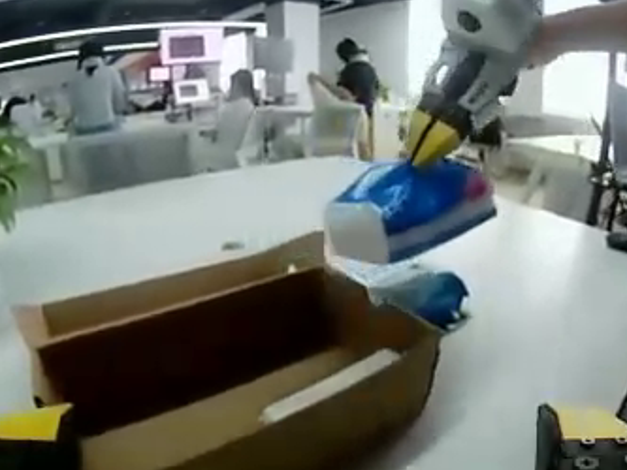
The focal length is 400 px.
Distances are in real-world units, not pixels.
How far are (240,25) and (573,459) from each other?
742.2cm

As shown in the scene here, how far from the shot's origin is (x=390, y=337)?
33.9cm

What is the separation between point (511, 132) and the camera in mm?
4558

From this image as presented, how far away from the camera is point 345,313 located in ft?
1.270

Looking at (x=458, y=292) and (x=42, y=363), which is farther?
(x=458, y=292)

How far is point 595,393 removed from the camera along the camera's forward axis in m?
0.312

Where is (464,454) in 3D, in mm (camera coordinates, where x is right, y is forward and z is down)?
(124, 274, 178)

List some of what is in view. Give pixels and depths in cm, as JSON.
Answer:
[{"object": "box", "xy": [230, 388], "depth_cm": 35.2}, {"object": "pack", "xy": [409, 207], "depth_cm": 30.8}]

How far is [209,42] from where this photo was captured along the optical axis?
3.332 meters

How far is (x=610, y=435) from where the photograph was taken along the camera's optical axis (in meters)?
0.074

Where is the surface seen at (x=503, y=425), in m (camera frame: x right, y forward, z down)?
(0.170, 0.297, 0.168)

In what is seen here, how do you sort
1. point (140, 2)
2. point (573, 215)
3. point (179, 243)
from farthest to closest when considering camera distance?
point (140, 2) → point (573, 215) → point (179, 243)

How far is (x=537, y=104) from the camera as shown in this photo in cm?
432.7

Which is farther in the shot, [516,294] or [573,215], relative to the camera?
[573,215]

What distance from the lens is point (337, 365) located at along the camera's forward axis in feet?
1.269

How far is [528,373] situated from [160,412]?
365mm

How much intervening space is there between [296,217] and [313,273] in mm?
428

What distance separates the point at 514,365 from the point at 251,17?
24.711 feet
